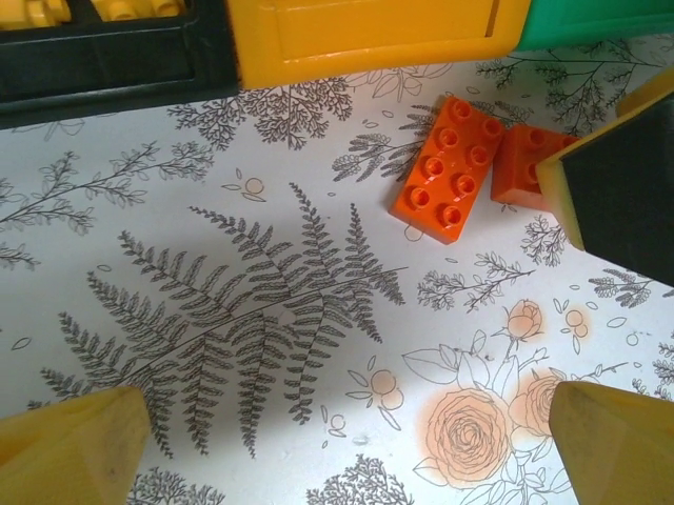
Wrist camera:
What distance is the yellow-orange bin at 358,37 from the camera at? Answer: 0.156 meters
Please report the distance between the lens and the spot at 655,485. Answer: 0.064 meters
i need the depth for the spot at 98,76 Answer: 0.139 meters
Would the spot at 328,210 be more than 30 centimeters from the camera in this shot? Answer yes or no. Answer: No
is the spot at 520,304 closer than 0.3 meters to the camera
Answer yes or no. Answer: Yes
